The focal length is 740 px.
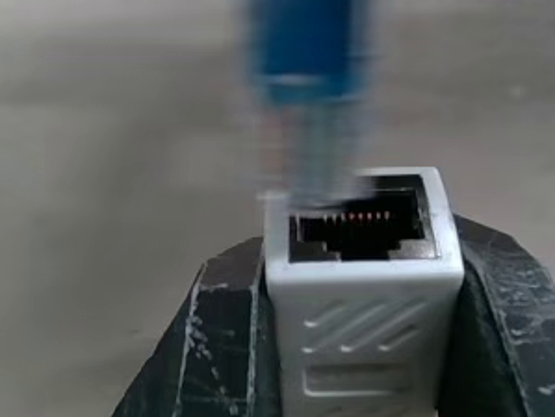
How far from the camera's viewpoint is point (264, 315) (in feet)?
0.25

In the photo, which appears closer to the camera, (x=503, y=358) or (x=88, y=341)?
(x=503, y=358)

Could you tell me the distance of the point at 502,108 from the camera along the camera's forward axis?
0.525 ft

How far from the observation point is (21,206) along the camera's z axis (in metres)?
0.14

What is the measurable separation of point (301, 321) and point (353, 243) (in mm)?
11

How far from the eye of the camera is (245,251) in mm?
86

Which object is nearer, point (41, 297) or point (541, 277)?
point (541, 277)

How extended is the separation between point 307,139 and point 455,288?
2.4cm

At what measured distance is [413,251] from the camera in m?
0.08

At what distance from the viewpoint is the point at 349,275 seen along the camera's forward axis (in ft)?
0.25

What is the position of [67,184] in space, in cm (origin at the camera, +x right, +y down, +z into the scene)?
(-4.1, -0.5, 14.5)

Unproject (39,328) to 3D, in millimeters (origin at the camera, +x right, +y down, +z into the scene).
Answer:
(-38, 19, 116)

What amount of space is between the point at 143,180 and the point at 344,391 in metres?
0.07

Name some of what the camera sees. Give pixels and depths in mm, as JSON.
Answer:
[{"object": "white coupler", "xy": [359, 304], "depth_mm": 79}]

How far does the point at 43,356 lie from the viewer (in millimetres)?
112

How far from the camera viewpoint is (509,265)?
0.08 metres

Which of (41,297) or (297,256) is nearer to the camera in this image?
(297,256)
